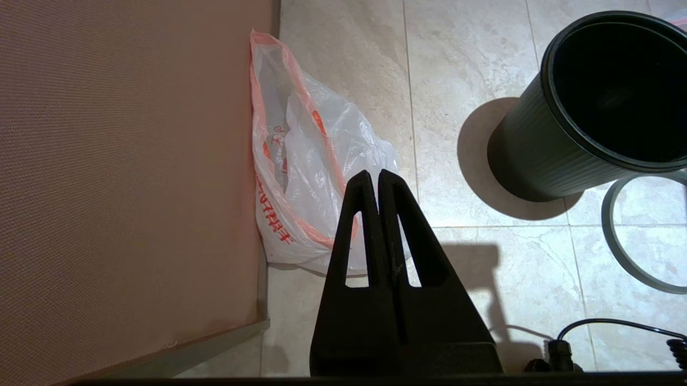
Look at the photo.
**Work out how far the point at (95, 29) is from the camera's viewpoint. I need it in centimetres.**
Approx. 20.6 centimetres.

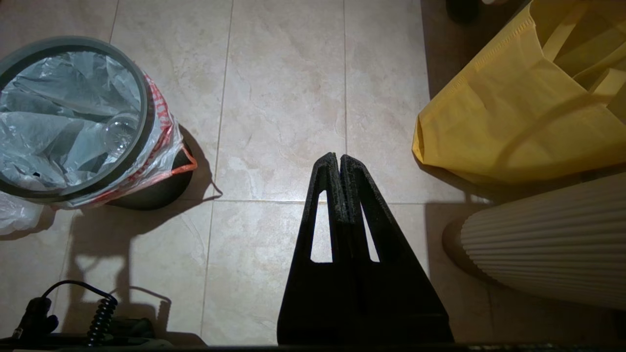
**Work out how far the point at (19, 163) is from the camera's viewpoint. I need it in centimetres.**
Approx. 46.8 centimetres.

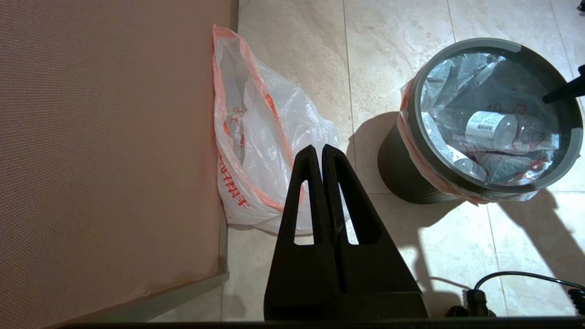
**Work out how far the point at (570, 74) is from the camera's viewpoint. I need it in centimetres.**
Approx. 82.9 centimetres.

